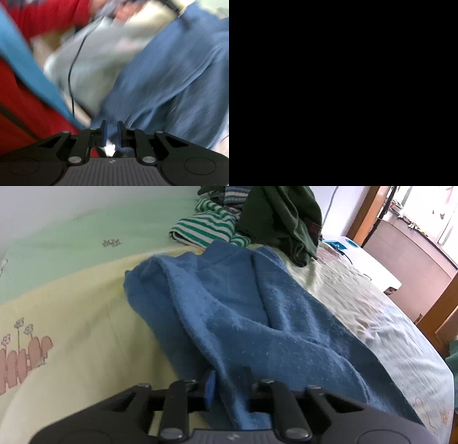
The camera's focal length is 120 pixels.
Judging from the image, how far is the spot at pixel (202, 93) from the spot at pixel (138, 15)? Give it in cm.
33.0 cm

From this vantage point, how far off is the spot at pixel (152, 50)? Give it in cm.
23.9 cm

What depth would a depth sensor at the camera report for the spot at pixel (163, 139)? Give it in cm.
7.7 cm

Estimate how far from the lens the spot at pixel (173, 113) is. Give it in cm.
18.7 cm

